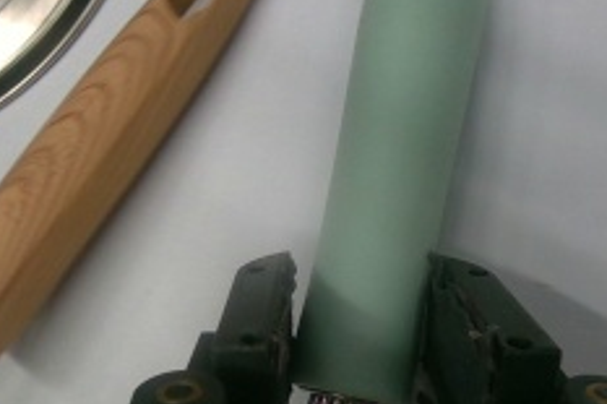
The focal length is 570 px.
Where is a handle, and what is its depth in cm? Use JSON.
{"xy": [3, 267], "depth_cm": 11.8}
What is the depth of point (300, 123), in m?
0.133
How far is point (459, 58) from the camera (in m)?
0.095
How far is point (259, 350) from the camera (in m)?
0.074
